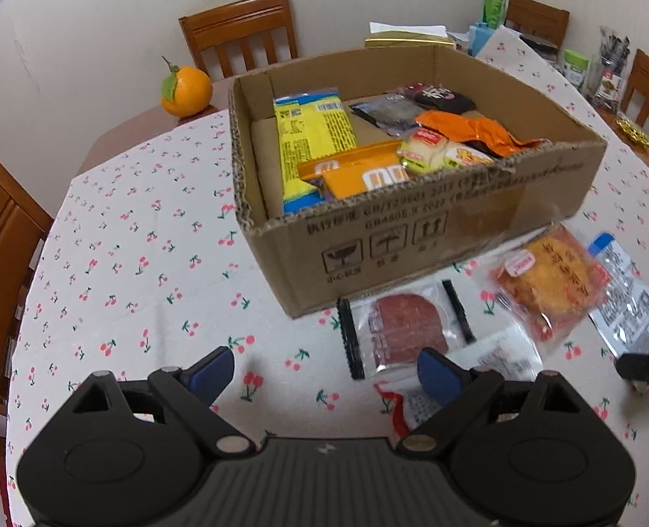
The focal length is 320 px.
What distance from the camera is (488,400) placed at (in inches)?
2.85

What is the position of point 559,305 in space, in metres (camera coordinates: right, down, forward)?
(0.135, 0.023, 0.145)

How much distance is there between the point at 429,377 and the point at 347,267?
6.8 cm

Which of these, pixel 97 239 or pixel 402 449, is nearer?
pixel 402 449

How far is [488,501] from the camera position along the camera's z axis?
0.124ft

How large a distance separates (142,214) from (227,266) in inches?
5.29

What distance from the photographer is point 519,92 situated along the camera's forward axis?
0.217 metres

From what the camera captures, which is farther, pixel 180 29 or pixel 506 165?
pixel 180 29

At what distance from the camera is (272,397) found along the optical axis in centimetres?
15.9

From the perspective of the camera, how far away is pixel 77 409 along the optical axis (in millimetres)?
61

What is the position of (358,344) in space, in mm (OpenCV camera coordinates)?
(19, 44, 169)

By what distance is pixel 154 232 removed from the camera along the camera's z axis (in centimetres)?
25.4

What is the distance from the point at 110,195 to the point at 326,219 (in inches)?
12.82

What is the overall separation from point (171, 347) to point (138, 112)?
3.967ft

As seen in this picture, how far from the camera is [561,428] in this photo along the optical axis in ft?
0.169

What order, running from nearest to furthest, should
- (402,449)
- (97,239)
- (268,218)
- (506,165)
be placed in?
(402,449)
(506,165)
(268,218)
(97,239)

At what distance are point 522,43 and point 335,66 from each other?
0.329 m

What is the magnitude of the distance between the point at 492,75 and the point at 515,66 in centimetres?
23.0

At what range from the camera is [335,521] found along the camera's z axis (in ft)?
0.124

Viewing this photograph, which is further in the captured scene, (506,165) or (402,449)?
(506,165)

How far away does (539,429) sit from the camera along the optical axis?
2.11 inches

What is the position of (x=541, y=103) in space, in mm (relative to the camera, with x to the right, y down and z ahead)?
(183, -138, 196)

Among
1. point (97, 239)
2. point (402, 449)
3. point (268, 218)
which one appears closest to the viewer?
point (402, 449)
